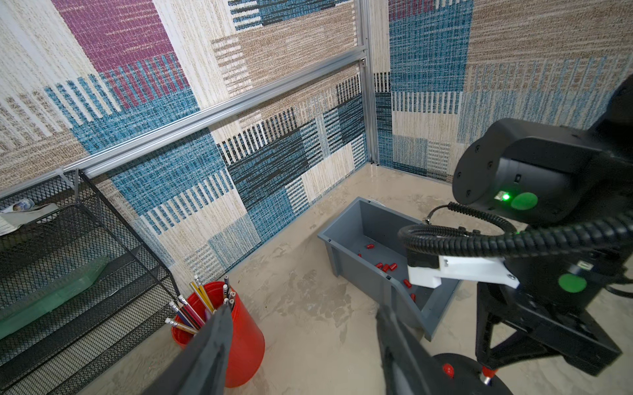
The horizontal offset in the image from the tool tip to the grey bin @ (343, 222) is 8.8 cm right.
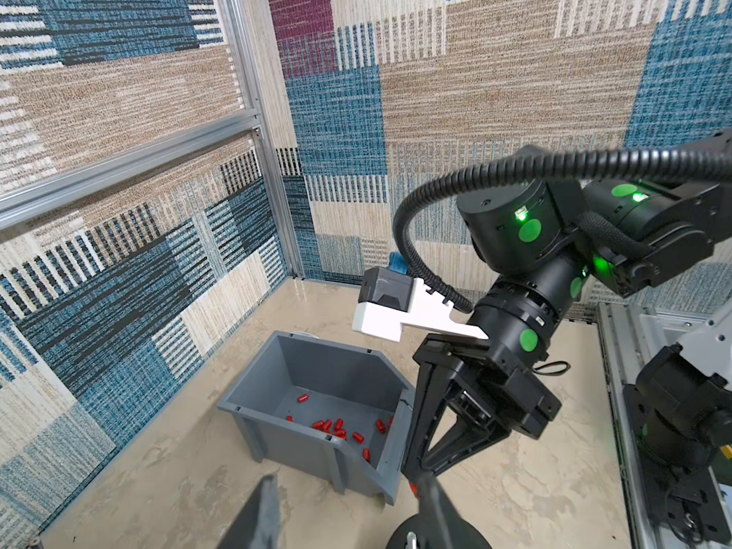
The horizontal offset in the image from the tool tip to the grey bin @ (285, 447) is 9.0 cm left.
